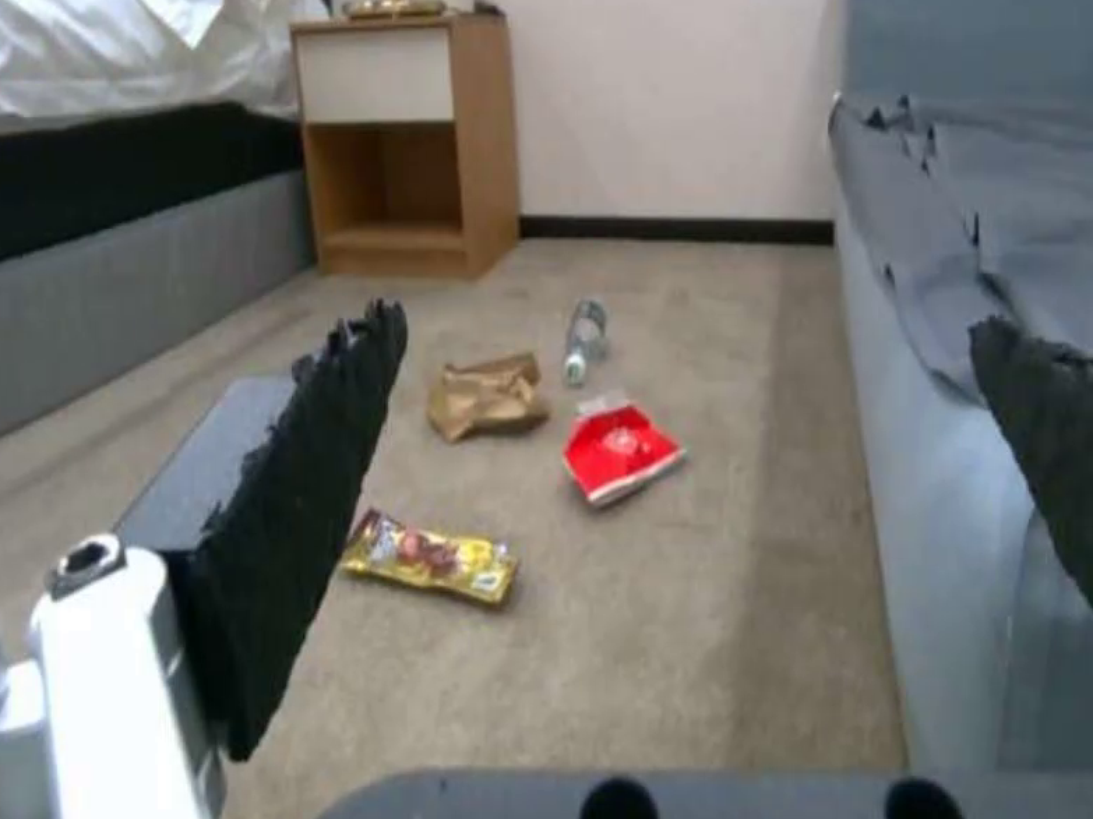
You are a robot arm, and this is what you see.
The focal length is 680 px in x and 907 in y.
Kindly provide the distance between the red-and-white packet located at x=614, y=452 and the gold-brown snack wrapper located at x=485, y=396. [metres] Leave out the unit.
0.228

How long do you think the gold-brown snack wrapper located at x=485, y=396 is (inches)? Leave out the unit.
6.4

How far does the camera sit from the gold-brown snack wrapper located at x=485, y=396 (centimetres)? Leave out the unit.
97.5

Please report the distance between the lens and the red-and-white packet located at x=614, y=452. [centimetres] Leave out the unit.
85.3

